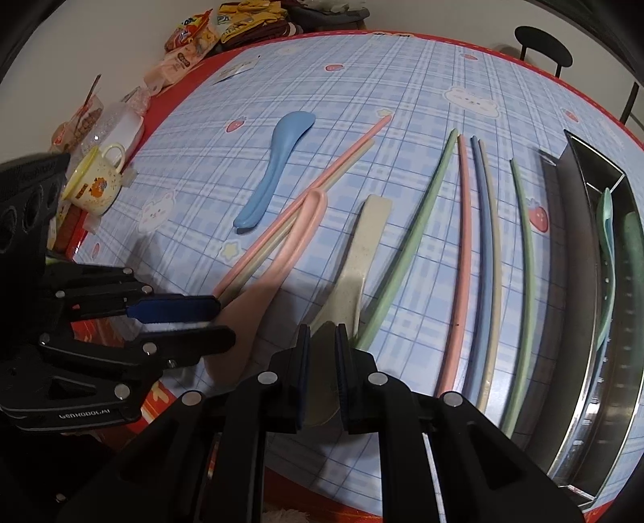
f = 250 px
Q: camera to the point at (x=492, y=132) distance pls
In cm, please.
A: Roughly 17 cm.
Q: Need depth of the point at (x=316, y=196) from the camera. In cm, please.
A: Roughly 17 cm.
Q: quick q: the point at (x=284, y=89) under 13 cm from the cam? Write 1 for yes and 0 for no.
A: 0
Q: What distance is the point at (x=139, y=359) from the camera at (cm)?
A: Roughly 8 cm.
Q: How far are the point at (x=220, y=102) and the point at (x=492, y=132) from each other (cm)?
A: Roughly 36 cm.
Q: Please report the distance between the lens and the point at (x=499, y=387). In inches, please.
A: Roughly 4 in.
